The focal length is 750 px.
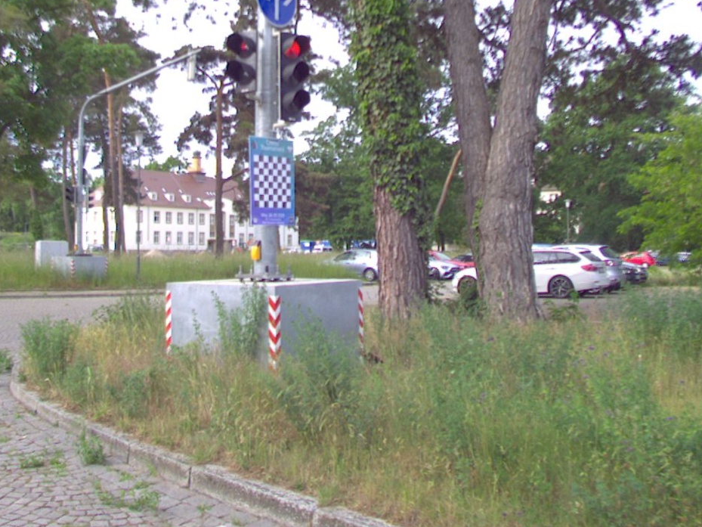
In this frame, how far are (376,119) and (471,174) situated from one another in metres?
1.55

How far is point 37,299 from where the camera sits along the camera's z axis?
22557mm

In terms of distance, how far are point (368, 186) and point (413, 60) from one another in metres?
1.71

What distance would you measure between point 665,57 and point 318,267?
2025 cm

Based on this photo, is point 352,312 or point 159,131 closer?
point 352,312

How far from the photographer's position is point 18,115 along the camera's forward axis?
35300 millimetres

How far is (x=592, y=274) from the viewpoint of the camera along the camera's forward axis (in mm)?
22092

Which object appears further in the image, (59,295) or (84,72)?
(84,72)

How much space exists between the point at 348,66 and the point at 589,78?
23.5 feet

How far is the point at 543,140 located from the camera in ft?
34.4

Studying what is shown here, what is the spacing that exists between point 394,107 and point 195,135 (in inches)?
1291

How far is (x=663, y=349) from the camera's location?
7858 mm

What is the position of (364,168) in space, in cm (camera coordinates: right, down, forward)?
(16, -124, 1017)

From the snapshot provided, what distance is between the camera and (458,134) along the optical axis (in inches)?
421

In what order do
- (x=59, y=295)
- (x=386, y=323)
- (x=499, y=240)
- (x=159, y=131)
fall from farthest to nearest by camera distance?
(x=159, y=131) > (x=59, y=295) > (x=499, y=240) > (x=386, y=323)

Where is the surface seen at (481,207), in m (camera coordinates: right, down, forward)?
(1.72, -0.74, 10.36)

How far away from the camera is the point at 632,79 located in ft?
48.3

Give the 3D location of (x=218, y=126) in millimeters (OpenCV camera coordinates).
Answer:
(-7258, -7206, 40041)

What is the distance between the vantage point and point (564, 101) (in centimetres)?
1439

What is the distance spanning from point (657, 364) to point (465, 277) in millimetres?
3765

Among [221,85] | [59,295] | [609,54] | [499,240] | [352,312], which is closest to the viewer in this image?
[352,312]

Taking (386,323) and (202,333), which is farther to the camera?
(386,323)

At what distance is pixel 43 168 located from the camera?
3728cm
